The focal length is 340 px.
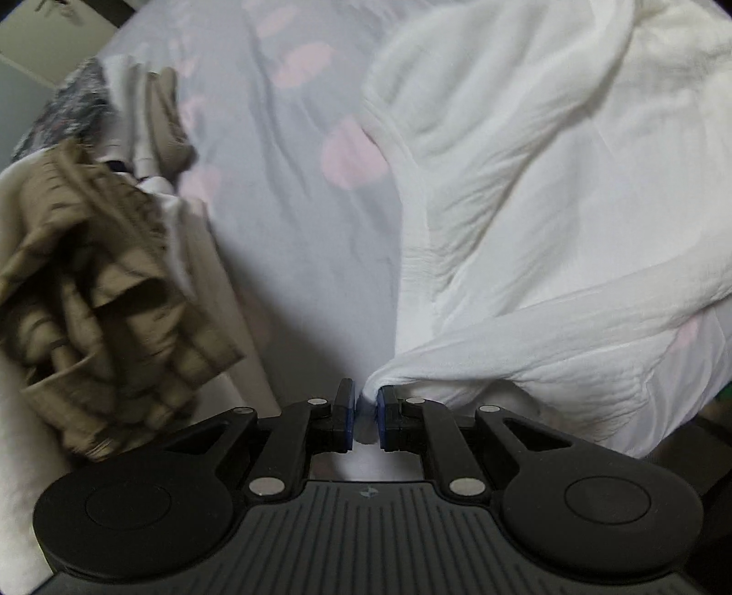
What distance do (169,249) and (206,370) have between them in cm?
13.6

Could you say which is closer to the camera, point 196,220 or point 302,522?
point 302,522

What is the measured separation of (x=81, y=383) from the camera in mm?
72

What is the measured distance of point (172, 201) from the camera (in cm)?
23.9

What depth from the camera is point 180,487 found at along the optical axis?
0.173ft

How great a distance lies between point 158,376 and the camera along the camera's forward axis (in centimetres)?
9.8

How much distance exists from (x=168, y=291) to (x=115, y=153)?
25.1 cm

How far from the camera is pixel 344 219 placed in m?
0.24

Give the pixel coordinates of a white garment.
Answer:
(540, 192)

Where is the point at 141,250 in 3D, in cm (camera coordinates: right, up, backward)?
(-8.1, 2.0, -10.0)

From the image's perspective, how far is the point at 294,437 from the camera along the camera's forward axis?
0.08 metres

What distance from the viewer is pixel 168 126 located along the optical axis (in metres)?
0.28

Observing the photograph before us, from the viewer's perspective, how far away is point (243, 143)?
0.29 meters

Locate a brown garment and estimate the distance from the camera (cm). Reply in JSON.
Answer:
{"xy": [105, 297], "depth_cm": 8.8}

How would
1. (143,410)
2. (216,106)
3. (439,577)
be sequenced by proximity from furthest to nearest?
1. (216,106)
2. (143,410)
3. (439,577)

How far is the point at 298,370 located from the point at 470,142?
0.639 ft

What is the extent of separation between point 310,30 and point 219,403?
397mm

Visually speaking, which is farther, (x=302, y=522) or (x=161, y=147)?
(x=161, y=147)

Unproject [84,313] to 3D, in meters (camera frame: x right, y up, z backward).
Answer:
(-0.091, -0.002, -0.081)

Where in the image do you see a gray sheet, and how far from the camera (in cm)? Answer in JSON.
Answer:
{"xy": [293, 219], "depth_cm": 25.6}
